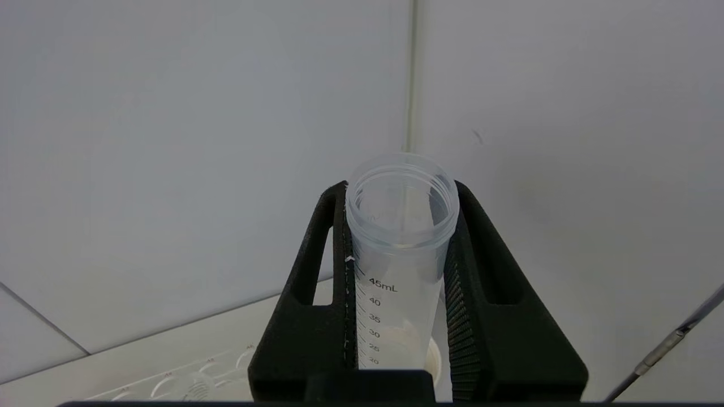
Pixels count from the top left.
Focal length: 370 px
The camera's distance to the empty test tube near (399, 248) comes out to 5.2 inches.
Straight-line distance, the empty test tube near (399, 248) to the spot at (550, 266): 6.4 inches.
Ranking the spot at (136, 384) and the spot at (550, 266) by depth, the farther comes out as the spot at (136, 384).
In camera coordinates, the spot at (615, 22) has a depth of 6.3 inches.
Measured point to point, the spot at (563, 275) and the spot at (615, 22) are 5.9 inches apart.
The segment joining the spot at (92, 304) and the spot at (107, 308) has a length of 0.6 inches.
